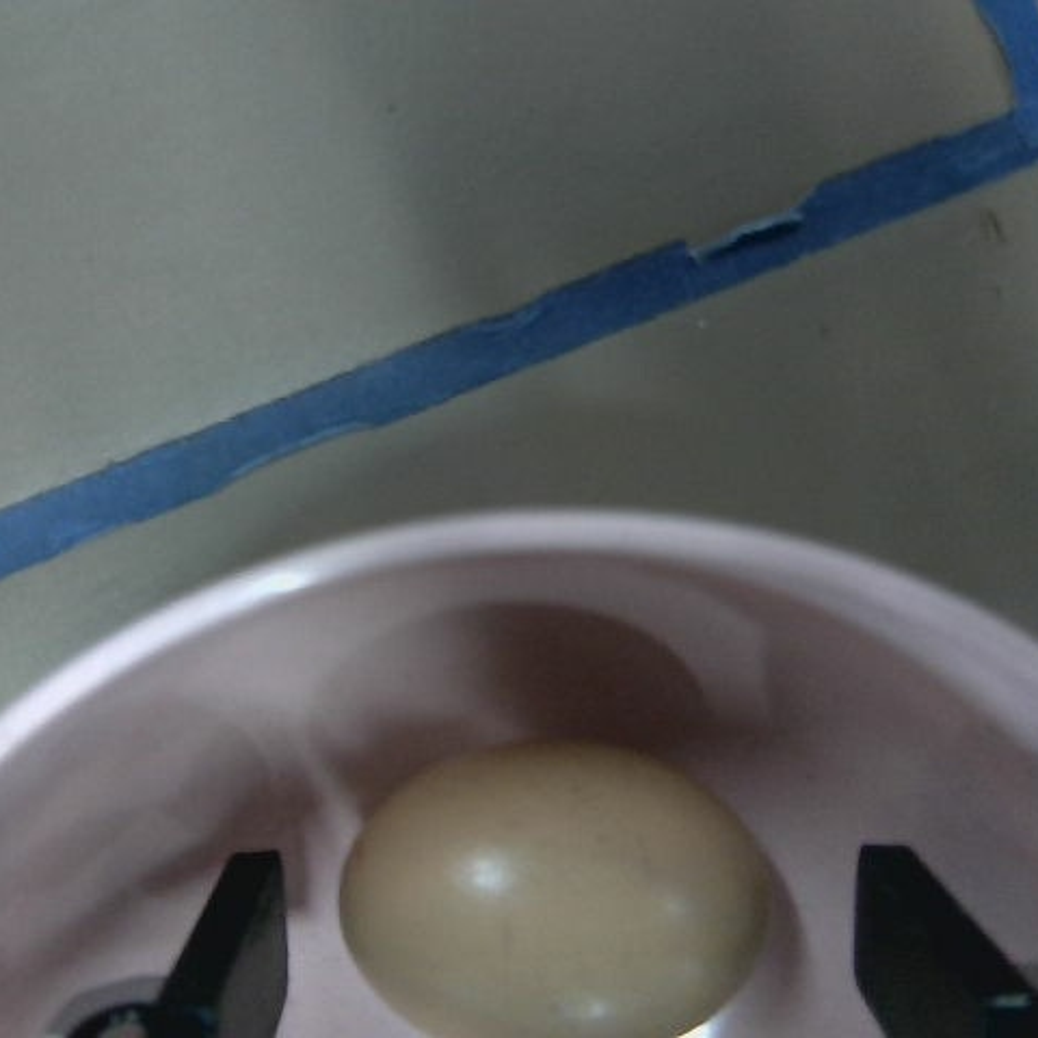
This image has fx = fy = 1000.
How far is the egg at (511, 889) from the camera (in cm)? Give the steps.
True size ≈ 5.9 cm
Opposite edges: (340, 889), (768, 889)
Size in pixels = 768 − 340 = 428 px
Distance from the camera = focal length × true size ÷ size in pixels = 1000 × 5.9 ÷ 428 = 13.8 cm
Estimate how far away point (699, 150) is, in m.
0.157
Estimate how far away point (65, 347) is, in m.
0.154
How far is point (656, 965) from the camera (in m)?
0.129
